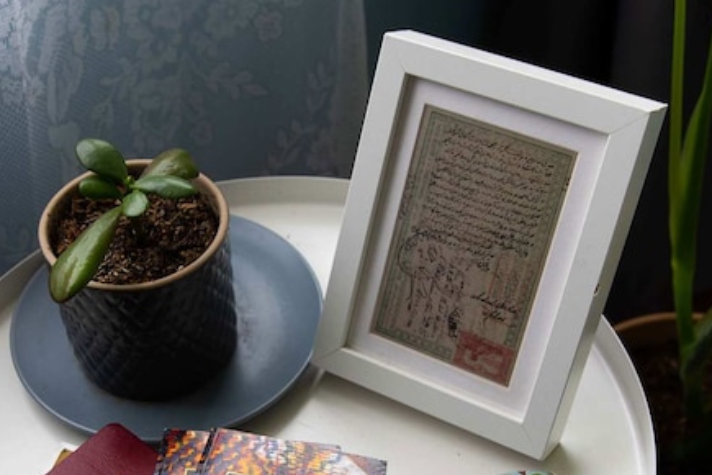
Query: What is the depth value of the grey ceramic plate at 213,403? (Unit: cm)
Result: About 105.6 centimeters from the camera.
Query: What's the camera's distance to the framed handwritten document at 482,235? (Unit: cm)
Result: About 98.7 centimeters.
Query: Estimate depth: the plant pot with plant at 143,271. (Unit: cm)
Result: Depth: 100.3 centimeters.
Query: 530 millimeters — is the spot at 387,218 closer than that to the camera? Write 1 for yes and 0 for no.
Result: 0
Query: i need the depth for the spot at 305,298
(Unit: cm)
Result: Somewhere near 110.8 centimeters.
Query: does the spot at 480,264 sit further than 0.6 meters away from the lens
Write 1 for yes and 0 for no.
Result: 1
